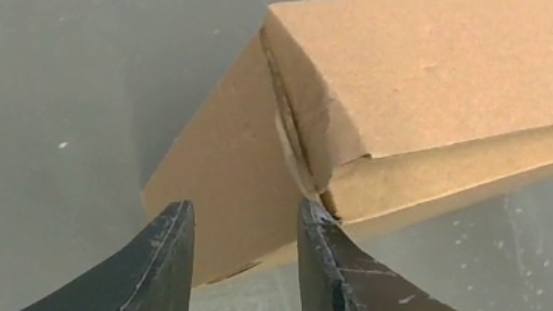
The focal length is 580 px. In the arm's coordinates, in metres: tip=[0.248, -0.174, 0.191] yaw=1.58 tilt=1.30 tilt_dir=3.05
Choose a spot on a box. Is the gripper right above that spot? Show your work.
Box: at (399, 109)
Spot straight below the gripper: (125, 305)
Gap right in the picture ≈ 0.033 m
Gap up in the picture ≈ 0.026 m
Picture right, in the arm's axes = (cos(yaw), sin(yaw)) = (cos(1.58), sin(1.58)) = (-0.009, 1.000)
Picture up, in the arm's axes = (-sin(yaw), cos(yaw)) = (-1.000, -0.009)
Move = gap right * picture right + gap up * picture up = 0.033 * (-0.009, 1.000) + 0.026 * (-1.000, -0.009) = (-0.026, 0.033) m
Target = tip + move = (0.248, -0.174) + (-0.026, 0.033) = (0.222, -0.141) m
Distance to move = sqrt((-0.026)^2 + 0.033^2) = 0.042 m
Lined up (within 0.02 m)? 0.042 >= 0.02, so no
